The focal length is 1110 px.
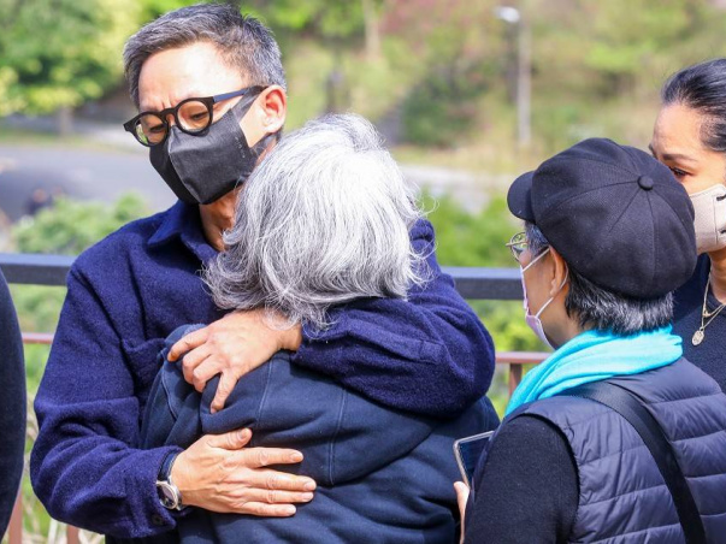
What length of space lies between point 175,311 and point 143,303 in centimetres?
7

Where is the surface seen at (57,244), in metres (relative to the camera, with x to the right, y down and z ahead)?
(-2.12, -0.19, 7.63)

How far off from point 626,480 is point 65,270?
2148mm

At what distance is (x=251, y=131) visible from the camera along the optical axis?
2.28m

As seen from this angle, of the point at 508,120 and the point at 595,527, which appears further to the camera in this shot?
the point at 508,120

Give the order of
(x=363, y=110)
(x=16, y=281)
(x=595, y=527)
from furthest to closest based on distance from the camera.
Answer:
(x=363, y=110) → (x=16, y=281) → (x=595, y=527)

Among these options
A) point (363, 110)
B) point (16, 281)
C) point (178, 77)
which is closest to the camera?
point (178, 77)

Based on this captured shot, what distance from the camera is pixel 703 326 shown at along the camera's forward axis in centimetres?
236

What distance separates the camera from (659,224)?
179 cm

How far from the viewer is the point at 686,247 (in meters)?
1.81

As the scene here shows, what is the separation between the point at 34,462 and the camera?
2.12 metres

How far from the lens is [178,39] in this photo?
2231 millimetres

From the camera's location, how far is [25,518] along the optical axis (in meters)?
4.89

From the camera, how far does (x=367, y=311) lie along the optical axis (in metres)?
1.93

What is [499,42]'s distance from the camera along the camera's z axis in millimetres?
34750

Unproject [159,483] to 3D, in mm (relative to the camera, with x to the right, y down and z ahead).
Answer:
(-352, 366, 1909)

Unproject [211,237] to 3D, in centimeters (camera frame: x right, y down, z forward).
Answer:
(-32, -7, 230)

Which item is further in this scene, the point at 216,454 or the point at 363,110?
the point at 363,110

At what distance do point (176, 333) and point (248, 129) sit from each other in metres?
0.51

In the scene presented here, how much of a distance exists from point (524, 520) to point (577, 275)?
1.35ft

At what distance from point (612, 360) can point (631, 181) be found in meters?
0.29

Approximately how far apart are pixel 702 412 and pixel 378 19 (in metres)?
35.5

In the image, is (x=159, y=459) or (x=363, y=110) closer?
(x=159, y=459)
